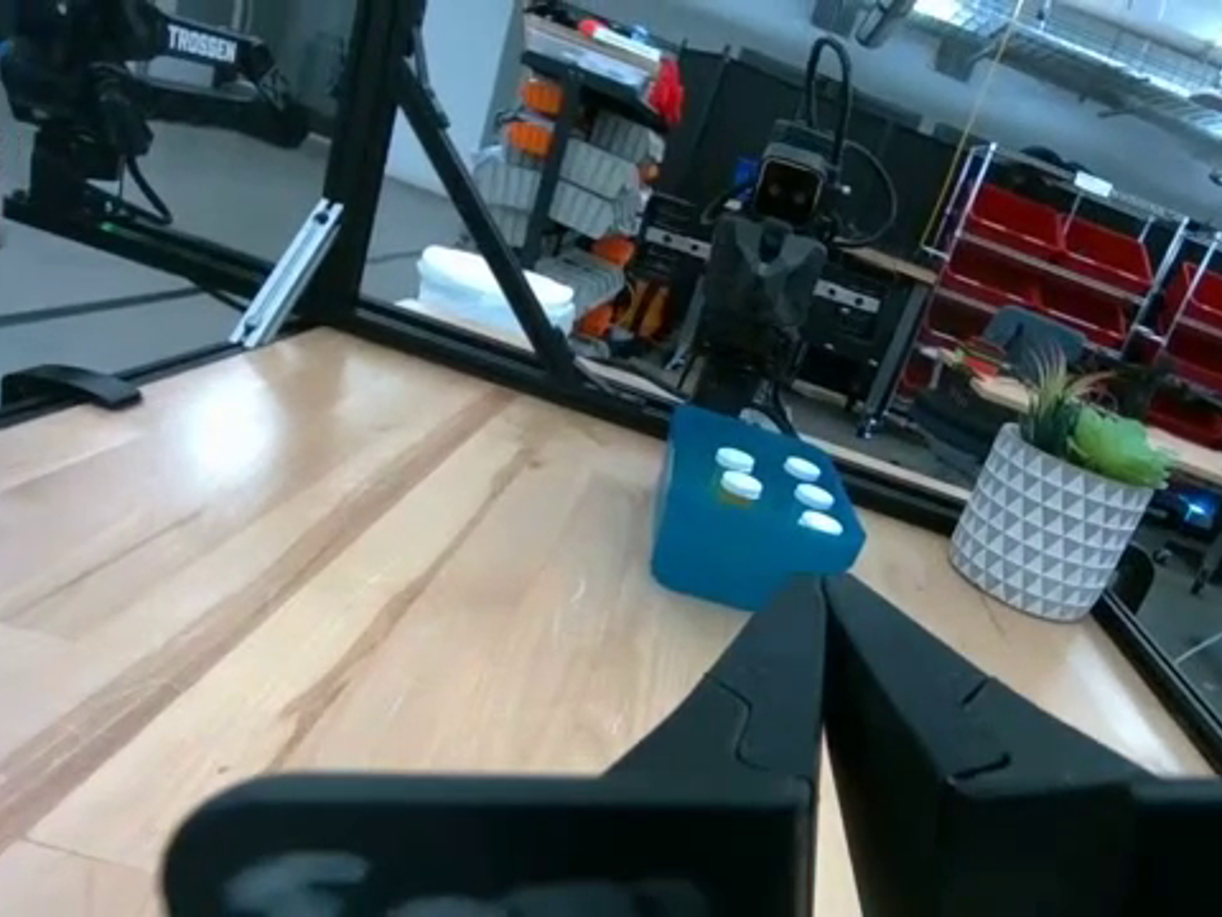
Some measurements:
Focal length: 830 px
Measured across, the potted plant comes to 124 millimeters.
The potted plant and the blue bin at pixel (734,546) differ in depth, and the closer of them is the blue bin.
